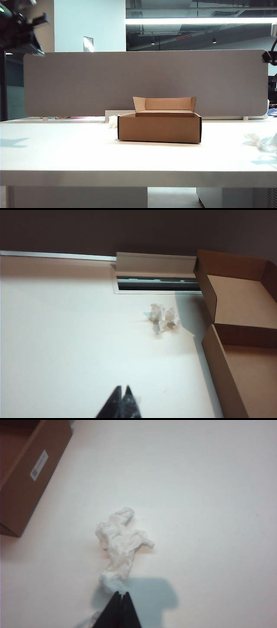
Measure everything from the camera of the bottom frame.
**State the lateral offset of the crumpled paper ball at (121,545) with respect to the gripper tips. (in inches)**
Left: 0.5 inches.

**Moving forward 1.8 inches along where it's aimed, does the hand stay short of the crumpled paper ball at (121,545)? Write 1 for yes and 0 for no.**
1

